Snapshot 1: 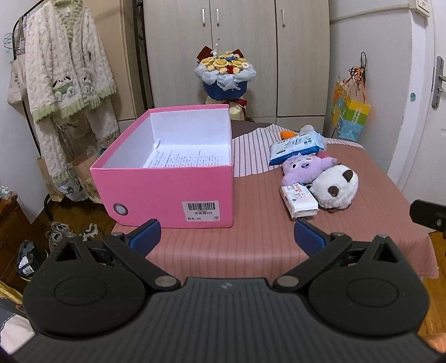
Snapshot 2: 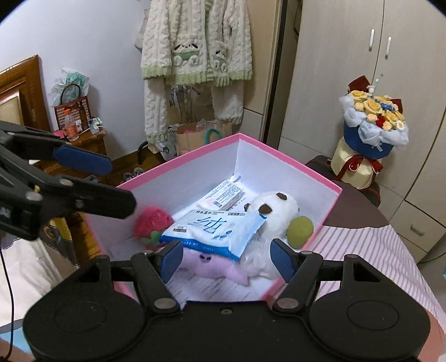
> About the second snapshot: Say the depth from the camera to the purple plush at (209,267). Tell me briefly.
I'd estimate 9.9 inches.
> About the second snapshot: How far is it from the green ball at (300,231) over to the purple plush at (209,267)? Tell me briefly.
5.4 inches
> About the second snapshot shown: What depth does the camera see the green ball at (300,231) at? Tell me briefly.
That's 11.1 inches.
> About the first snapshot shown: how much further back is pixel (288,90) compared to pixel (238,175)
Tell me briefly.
Something like 26.8 inches.
